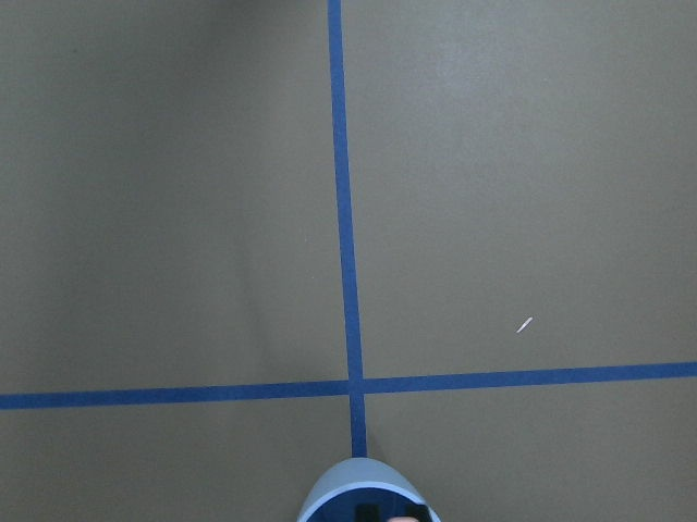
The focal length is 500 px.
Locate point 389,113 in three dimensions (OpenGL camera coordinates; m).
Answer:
(0.030, 0.110, -0.378)

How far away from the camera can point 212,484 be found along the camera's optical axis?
1.103 ft

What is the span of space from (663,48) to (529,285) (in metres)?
0.22

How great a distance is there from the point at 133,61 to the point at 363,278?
241 millimetres

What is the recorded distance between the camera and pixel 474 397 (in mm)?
346

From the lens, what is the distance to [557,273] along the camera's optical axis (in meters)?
0.36

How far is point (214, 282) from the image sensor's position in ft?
1.17

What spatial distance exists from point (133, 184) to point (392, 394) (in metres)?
0.24

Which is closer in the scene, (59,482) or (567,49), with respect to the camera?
(59,482)

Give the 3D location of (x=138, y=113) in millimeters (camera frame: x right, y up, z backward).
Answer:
(-158, 109, -376)

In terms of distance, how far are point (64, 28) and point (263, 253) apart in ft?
0.78

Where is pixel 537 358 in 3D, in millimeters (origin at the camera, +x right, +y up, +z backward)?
(131, -69, -351)

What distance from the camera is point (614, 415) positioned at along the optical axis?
0.34 m

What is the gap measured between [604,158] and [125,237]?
1.167 feet

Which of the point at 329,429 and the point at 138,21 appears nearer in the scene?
the point at 329,429

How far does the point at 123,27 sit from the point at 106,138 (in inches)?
3.56

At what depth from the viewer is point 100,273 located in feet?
1.17

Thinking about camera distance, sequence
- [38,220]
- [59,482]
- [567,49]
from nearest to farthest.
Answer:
1. [59,482]
2. [38,220]
3. [567,49]

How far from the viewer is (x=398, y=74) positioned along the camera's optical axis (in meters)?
0.38

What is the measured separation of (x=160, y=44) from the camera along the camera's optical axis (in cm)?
38.5

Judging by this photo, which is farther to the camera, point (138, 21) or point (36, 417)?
point (138, 21)

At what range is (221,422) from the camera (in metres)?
0.34

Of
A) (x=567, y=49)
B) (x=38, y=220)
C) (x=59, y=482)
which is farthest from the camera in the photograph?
(x=567, y=49)
